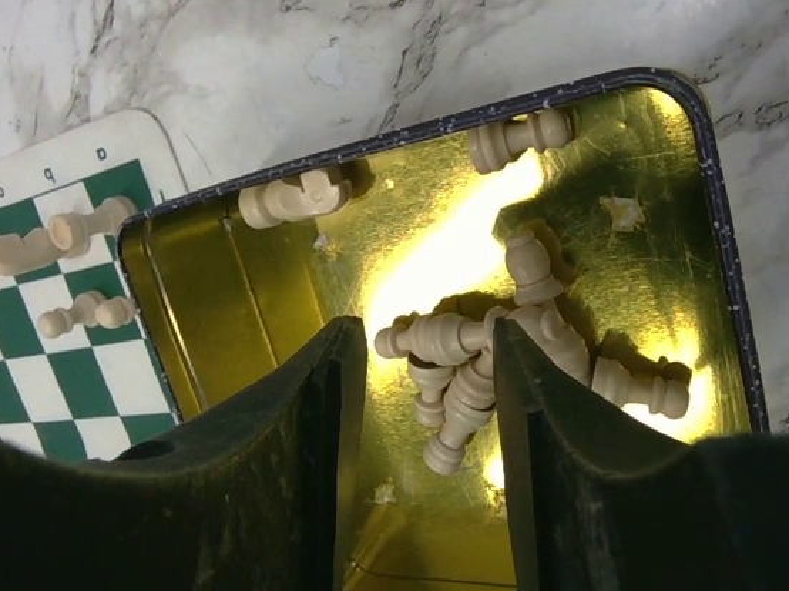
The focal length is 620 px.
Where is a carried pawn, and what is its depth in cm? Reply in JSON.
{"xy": [497, 141], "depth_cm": 17.1}
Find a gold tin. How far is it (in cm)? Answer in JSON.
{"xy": [238, 288], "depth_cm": 22.9}
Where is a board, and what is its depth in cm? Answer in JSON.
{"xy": [66, 395], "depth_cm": 31.2}
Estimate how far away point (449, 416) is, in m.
0.20
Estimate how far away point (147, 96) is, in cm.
23.8
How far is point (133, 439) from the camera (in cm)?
30.1
